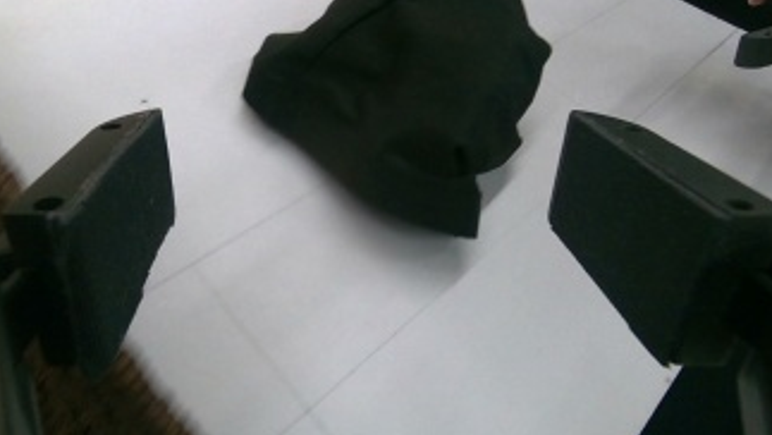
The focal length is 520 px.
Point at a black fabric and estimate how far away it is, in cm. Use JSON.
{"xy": [395, 89], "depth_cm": 27.8}
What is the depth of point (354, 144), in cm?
28.0
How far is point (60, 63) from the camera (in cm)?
33.9
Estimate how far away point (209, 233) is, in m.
0.276
